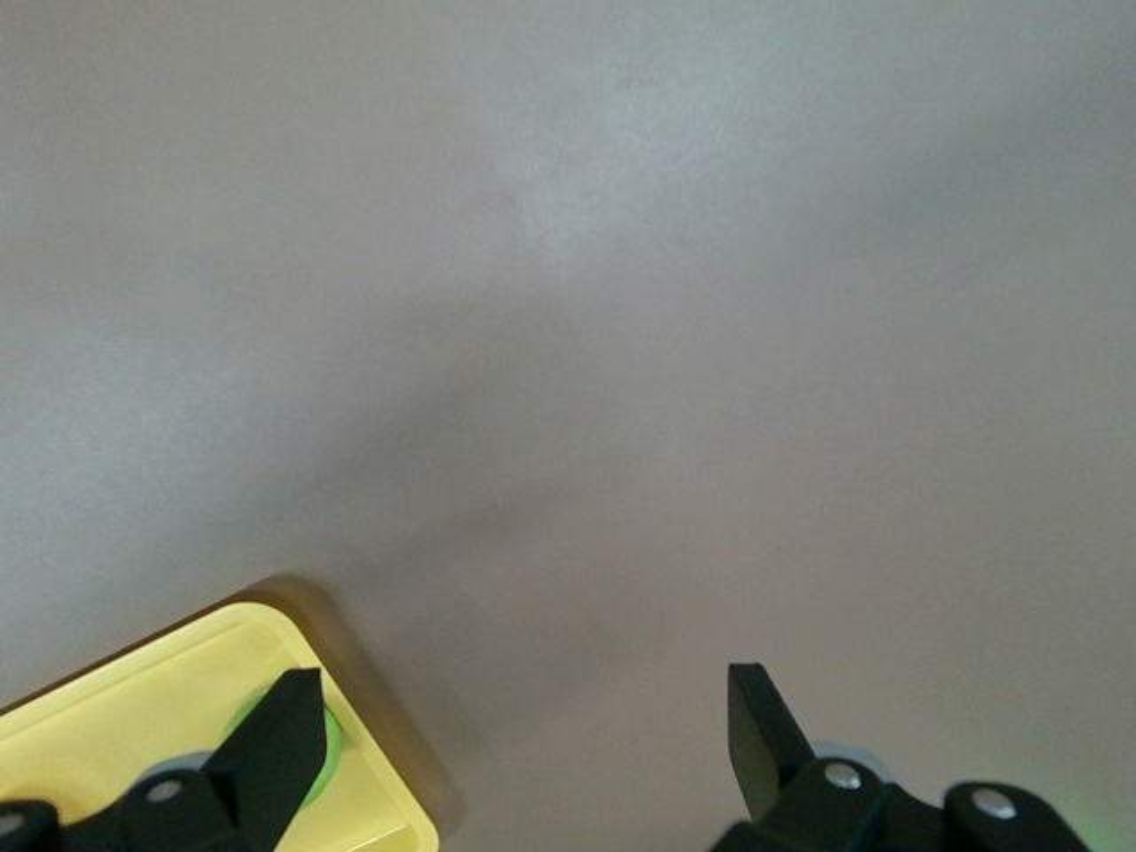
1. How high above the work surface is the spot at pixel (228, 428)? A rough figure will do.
It's 0 cm up.
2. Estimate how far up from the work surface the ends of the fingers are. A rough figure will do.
The tips are 31 cm up.
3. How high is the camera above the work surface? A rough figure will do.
The camera is at 46 cm.
